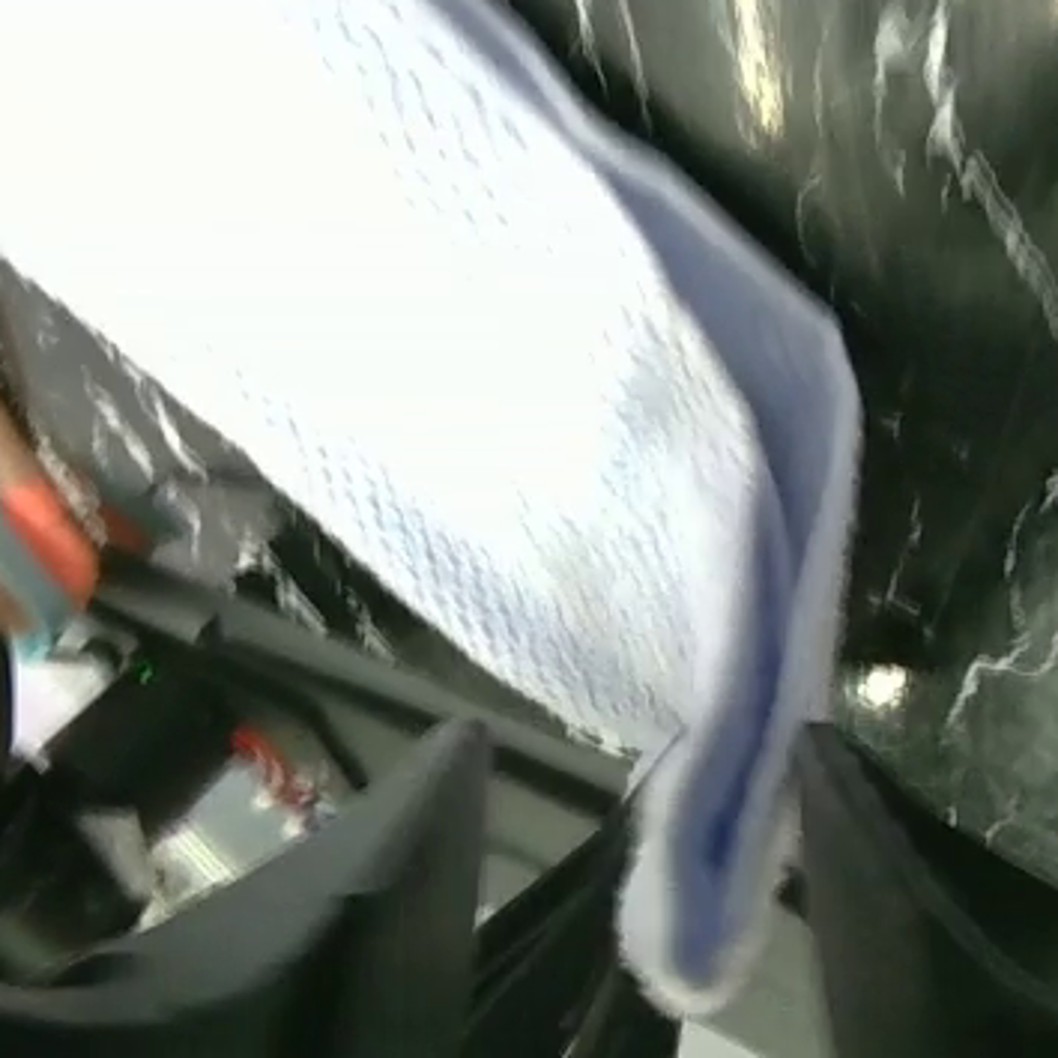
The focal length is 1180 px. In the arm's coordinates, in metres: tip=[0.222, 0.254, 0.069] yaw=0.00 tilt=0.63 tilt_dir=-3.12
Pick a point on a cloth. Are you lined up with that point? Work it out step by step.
Cloth: pixel (219, 100)
Spot straight below the gripper: (798, 559)
Offset right in the picture ≈ -0.110 m
Offset up in the picture ≈ 0.036 m
Picture right, in the arm's axes = (cos(yaw), sin(yaw)) = (cos(0.00), sin(0.00)) = (1.000, 0.000)
Picture up, in the arm's axes = (-sin(yaw), cos(yaw)) = (0.000, 1.000)
Move = offset right * picture right + offset up * picture up = -0.110 * (1.000, 0.000) + 0.036 * (0.000, 1.000) = (-0.110, 0.036) m
New position = tip + move = (0.222, 0.254) + (-0.110, 0.036) = (0.112, 0.290) m
Length of the move = sqrt((-0.110)^2 + 0.036^2) = 0.116 m
Lined up (within 0.02 m)? 0.116 >= 0.02, so no
